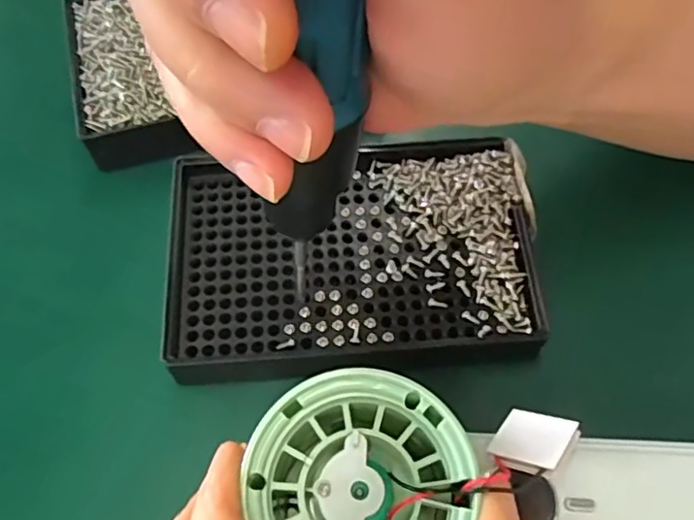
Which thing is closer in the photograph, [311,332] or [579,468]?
[579,468]

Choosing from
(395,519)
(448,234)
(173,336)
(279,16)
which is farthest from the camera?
(448,234)

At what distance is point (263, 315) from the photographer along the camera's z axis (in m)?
0.230

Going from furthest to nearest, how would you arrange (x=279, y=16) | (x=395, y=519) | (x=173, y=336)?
1. (x=173, y=336)
2. (x=395, y=519)
3. (x=279, y=16)

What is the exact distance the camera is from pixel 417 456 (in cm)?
17.4

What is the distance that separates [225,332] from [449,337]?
8.2 cm

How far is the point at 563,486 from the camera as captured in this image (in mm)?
174

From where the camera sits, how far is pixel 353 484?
0.171m

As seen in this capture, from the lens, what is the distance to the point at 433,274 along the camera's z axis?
0.235m

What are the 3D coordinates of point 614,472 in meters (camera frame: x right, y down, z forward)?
(0.076, 0.061, 0.176)

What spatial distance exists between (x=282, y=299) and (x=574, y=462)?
0.113 meters

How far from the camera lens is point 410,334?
22.6cm

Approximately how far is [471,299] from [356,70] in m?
0.121

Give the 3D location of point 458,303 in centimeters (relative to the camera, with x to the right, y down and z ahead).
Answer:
(4.2, 1.6, 23.0)

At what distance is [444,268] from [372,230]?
0.032 metres

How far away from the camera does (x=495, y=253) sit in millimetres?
236

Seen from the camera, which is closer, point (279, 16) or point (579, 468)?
point (279, 16)

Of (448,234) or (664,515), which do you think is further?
(448,234)

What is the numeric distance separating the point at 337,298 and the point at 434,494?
0.285ft

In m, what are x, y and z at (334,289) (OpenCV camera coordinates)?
(-0.005, 0.011, 0.234)

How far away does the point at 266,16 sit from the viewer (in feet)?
0.326

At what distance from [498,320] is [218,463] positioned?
0.373 feet

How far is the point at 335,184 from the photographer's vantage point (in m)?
0.174
